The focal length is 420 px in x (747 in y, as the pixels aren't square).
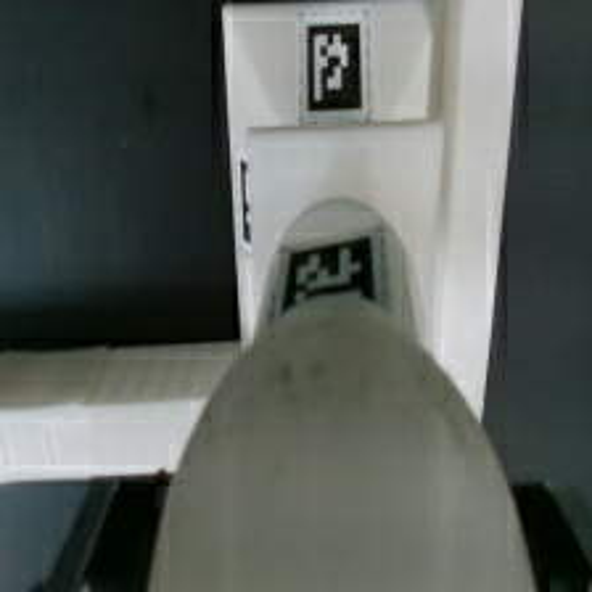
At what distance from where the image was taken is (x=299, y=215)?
0.123 metres

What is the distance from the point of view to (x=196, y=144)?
0.181 metres

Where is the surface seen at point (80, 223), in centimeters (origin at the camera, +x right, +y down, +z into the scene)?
(-9.9, -1.7, 18.8)

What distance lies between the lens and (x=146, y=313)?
198 mm

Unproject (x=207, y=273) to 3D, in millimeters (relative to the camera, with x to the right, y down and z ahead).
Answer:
(-43, -5, 194)

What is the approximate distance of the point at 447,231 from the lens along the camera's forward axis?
6.27 inches

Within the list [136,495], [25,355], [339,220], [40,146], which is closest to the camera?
[136,495]

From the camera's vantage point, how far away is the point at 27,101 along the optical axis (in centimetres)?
17.6

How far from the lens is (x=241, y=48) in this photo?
16.1 centimetres

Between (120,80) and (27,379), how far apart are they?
91mm

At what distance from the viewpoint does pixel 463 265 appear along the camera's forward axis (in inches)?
6.39

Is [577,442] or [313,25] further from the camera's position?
[577,442]

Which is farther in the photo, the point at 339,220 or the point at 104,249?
the point at 104,249

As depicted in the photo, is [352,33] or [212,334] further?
[212,334]

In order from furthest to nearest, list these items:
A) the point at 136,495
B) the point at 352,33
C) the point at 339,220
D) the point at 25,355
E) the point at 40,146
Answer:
the point at 25,355 > the point at 40,146 > the point at 352,33 > the point at 339,220 > the point at 136,495

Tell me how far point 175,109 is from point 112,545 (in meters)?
0.120

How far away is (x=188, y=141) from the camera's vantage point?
180 millimetres

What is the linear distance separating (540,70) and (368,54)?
0.251 feet

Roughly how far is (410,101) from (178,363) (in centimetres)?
12.1

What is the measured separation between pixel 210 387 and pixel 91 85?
0.285ft

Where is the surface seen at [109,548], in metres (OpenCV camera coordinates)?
(-0.037, 0.028, 0.082)

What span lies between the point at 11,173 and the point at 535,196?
0.231 m

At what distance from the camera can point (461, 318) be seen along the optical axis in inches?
6.59
